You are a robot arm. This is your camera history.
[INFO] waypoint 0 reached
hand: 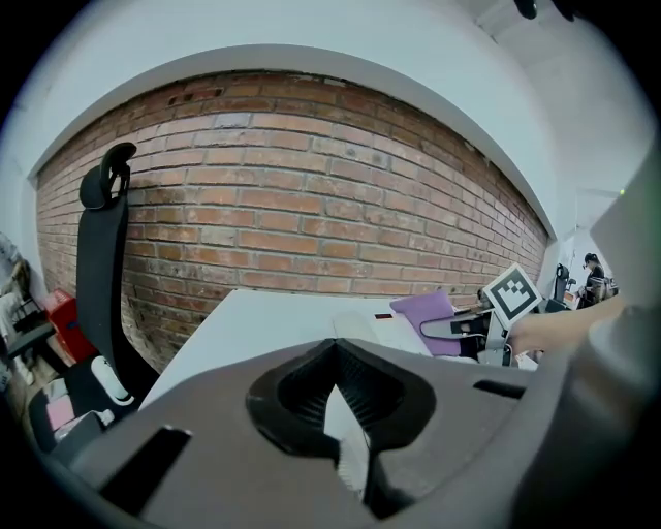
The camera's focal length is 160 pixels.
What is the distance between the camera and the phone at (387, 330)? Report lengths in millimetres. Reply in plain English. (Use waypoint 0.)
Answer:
Around 252 millimetres.
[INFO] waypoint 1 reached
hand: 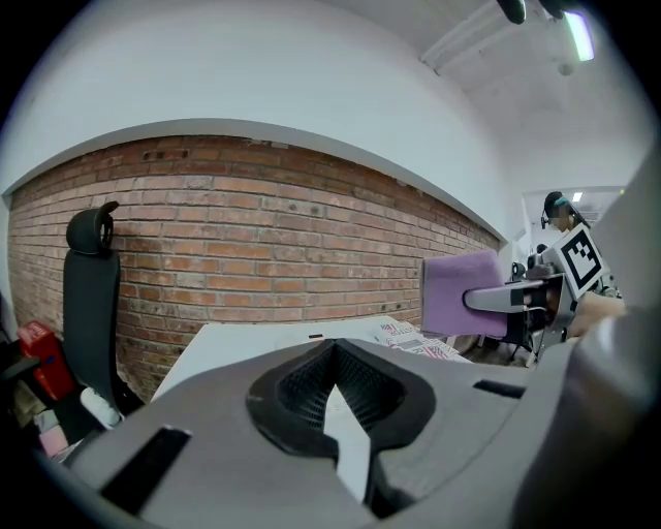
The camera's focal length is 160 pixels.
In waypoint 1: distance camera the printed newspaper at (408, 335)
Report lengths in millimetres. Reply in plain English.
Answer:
471 millimetres or so.
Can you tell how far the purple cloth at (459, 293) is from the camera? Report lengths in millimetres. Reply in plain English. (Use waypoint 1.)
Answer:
Looks like 174 millimetres.
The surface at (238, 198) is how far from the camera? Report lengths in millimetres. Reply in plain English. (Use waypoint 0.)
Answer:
Maybe 381 millimetres.
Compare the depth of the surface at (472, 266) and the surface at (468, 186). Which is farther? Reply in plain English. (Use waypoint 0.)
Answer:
The surface at (472, 266) sits farther back.
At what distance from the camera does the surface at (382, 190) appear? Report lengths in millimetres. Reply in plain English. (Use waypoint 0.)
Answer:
It's 449 millimetres away.
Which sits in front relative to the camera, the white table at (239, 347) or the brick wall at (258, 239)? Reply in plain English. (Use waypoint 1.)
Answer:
It's the white table.
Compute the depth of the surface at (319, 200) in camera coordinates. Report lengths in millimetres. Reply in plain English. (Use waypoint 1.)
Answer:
The depth is 592 millimetres.
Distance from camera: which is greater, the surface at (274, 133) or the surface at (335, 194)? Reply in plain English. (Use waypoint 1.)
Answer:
That's the surface at (335, 194).
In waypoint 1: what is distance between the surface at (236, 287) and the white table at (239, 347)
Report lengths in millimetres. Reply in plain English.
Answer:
Estimated: 213 millimetres.
